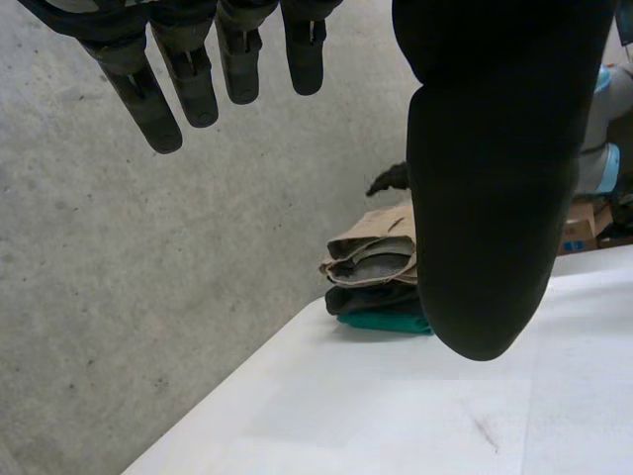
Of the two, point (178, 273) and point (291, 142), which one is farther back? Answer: That's point (291, 142).
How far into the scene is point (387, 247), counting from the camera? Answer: The depth is 58.2 cm.
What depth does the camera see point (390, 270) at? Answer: Roughly 58.6 cm.
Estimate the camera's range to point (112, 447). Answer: Close to 57.7 cm.
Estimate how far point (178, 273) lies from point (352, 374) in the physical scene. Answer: About 37.3 cm apart.
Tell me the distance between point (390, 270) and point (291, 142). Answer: About 60.5 cm, straight-line.
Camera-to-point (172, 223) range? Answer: I'd estimate 73.5 cm.
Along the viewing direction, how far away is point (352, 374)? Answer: About 56.8 cm from the camera.
